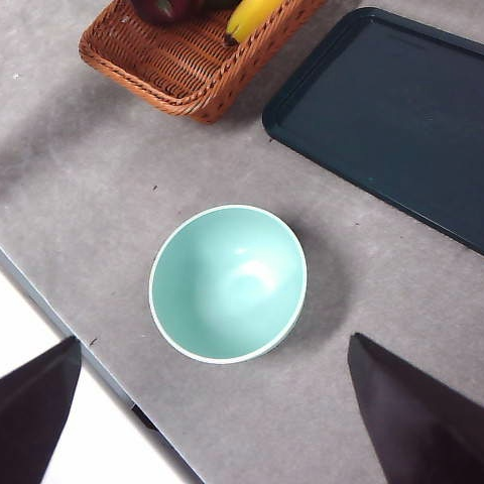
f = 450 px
The correct sideways move for the gripper to line up with the teal bowl @ (230, 271) is to the right.
Horizontal side of the fingertips where the basket @ (178, 66) appears: left
For the teal bowl @ (230, 271) versus the basket @ (178, 66) in the camera frame, the vertical direction is down.
